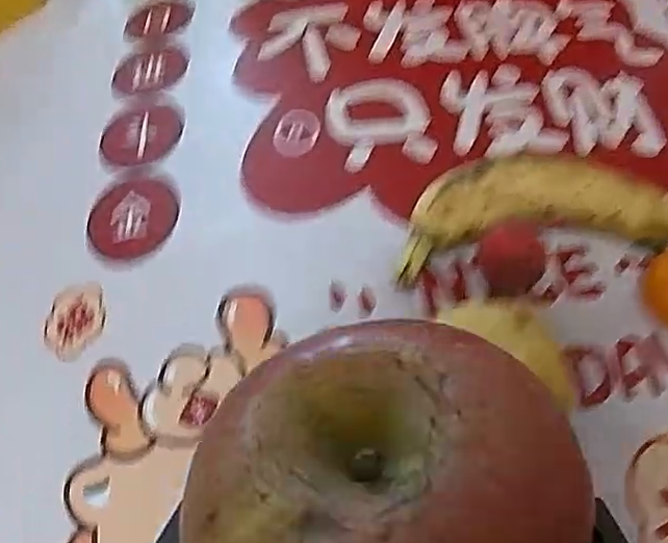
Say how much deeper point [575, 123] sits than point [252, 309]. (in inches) Point [575, 123] is 2.5 inches farther back.
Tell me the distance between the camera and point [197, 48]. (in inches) 17.1 inches, roughly.
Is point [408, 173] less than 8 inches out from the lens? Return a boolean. False
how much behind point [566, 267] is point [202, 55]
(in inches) Around 4.6 inches, I think.
